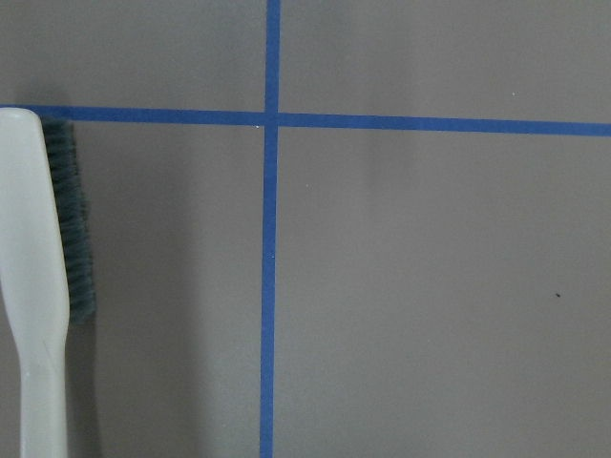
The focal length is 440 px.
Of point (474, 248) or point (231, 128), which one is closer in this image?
point (231, 128)

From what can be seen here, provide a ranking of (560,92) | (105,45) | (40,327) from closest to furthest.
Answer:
(40,327), (105,45), (560,92)

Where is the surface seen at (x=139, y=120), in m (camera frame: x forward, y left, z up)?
(0.321, 0.121, 0.078)

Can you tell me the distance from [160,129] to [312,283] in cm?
16.1

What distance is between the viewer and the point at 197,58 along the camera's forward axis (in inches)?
12.67

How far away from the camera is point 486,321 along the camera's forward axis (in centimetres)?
35.5

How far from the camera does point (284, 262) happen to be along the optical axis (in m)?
0.337

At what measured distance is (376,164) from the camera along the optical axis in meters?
0.339

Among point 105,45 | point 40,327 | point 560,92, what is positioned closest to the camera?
point 40,327

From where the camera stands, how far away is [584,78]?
1.148 feet

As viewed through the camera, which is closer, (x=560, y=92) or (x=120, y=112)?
(x=120, y=112)

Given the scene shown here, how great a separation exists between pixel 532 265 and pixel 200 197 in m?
0.268

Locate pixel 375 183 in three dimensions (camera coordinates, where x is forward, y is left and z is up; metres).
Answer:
(0.340, -0.053, 0.034)

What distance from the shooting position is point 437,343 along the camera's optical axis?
0.353m

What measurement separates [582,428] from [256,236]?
1.042 feet

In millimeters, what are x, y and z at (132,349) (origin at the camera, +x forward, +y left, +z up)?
(331, 131, -92)

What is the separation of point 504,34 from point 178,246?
299mm

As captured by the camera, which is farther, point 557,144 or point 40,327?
point 557,144

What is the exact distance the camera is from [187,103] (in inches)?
12.72

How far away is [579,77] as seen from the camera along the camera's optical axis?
34.9cm

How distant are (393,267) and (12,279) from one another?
262 mm

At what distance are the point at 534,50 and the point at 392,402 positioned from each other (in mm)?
299

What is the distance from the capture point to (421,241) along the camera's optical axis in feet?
1.136
